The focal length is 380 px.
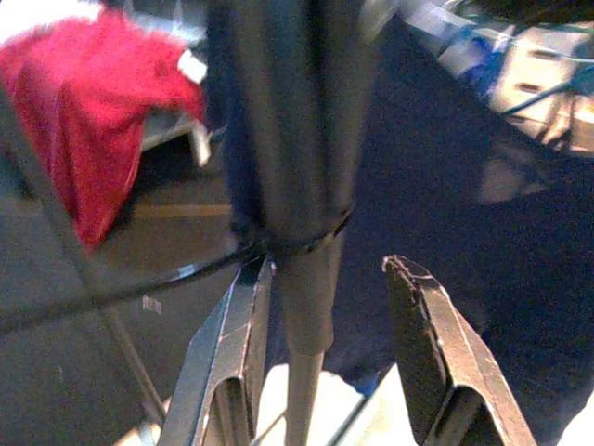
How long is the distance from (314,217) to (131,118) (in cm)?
114.1

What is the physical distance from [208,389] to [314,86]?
0.058 meters

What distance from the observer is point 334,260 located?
0.350ft

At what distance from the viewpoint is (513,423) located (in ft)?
0.203

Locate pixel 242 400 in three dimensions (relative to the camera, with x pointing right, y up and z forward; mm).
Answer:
(-11, -35, 71)

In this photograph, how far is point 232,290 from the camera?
3.34 inches

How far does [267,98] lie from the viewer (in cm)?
7.1

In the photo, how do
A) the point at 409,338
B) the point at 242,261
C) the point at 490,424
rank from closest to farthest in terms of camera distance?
the point at 490,424 → the point at 409,338 → the point at 242,261

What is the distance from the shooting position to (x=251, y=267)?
0.092m

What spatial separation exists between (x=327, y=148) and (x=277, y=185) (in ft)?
0.046

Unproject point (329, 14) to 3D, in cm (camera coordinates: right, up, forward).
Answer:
(0.5, 3.4, 6.1)

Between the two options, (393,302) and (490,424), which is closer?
(490,424)

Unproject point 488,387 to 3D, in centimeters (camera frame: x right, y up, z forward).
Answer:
(3.3, -3.0, 6.5)

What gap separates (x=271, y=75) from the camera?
68 mm

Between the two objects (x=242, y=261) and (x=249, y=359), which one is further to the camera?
(x=242, y=261)

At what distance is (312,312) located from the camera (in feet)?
0.391

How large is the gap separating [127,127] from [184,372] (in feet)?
3.764

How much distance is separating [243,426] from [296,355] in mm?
71

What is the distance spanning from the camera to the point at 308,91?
6.9 centimetres

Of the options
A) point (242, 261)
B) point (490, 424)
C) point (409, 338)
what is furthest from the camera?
point (242, 261)

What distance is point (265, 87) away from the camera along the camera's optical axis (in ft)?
0.228

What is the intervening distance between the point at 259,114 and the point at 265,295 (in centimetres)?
4.5

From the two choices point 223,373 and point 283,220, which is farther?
point 283,220
